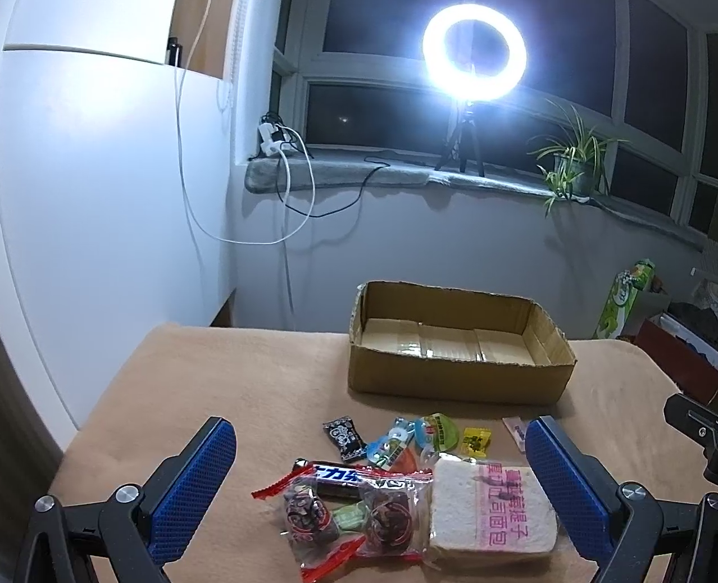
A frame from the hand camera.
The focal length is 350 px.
Q: Of the spot at pixel (212,139) and the spot at pixel (412,106), which lies nearer to the camera?
A: the spot at pixel (212,139)
Q: Compute the depth of the spot at pixel (375,168) in camera coordinates. Give it in millimeters.
A: 764 mm
Q: Find the distance between the spot at pixel (412,106) and the spot at pixel (326,24). Give it in millimeters.
A: 559 mm
Q: Along the viewing direction, how far away is the spot at pixel (499,193)? Give it in millimeters.
A: 784 mm
Q: What's the depth to the spot at pixel (326,24)? Give it in millimeters.
A: 1186 mm
